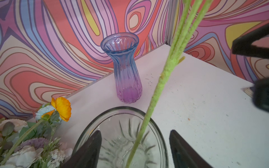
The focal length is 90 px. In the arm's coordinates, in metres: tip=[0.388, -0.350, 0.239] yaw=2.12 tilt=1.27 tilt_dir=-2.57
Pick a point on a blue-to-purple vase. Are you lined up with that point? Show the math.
Blue-to-purple vase: pixel (126, 75)
Going straight down, the gripper lands at: (141, 167)
Offset right in the picture: about -0.030 m
Offset up in the picture: about 0.190 m
Picture right, in the arm's axes = (cos(yaw), sin(yaw)) = (cos(2.12), sin(2.12)) = (-0.522, 0.853)
Picture up, in the arm's axes = (-sin(yaw), cos(yaw)) = (-0.853, -0.522)
Move = offset right * picture right + offset up * picture up = -0.030 * (-0.522, 0.853) + 0.190 * (-0.853, -0.522) = (-0.146, -0.125) m
New position = tip + move = (0.388, -0.350) + (-0.146, -0.125) = (0.242, -0.475) m
Distance to move = sqrt((-0.146)^2 + (-0.125)^2) = 0.192 m
Lined up (within 0.02 m)? 0.192 >= 0.02, so no
